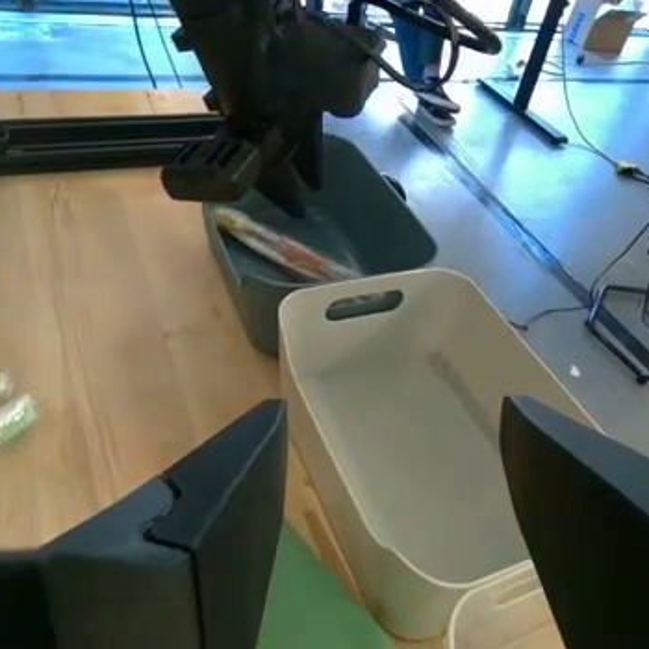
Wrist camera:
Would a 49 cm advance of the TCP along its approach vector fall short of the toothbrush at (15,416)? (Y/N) N.
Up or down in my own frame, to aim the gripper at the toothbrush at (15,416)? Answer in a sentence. For pointing at the toothbrush at (15,416), the required vertical shift in the end effector's frame is down.
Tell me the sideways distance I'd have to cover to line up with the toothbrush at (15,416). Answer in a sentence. To be in line with the toothbrush at (15,416), the fingertips should slide 21 cm left.
